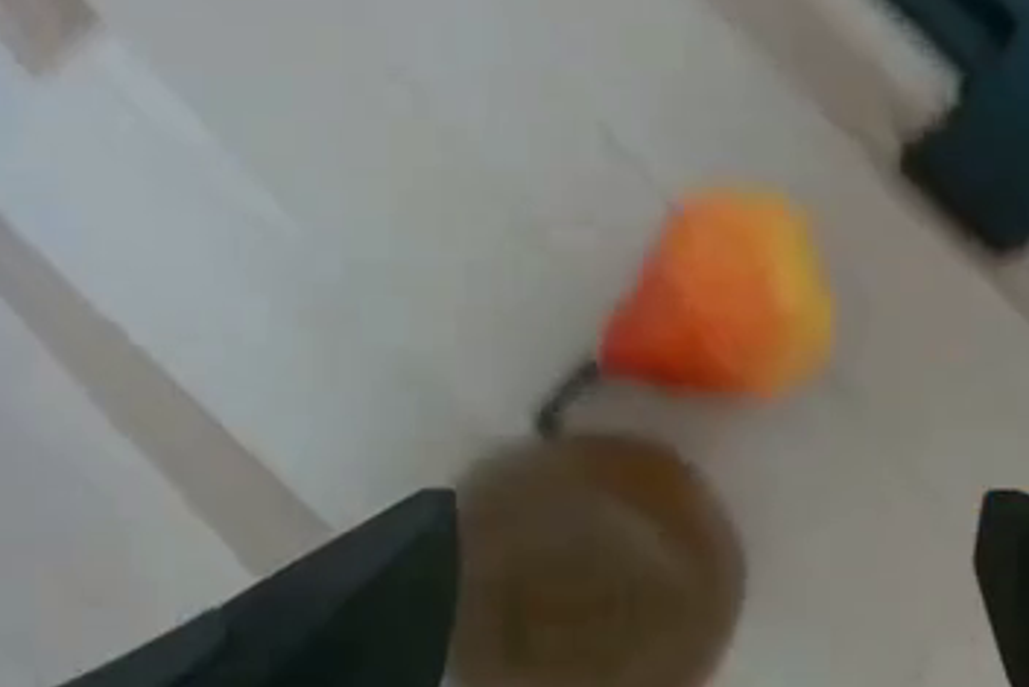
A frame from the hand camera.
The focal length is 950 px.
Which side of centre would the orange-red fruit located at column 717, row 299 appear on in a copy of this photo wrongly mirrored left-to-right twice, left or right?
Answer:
right
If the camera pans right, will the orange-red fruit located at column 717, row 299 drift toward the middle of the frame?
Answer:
yes
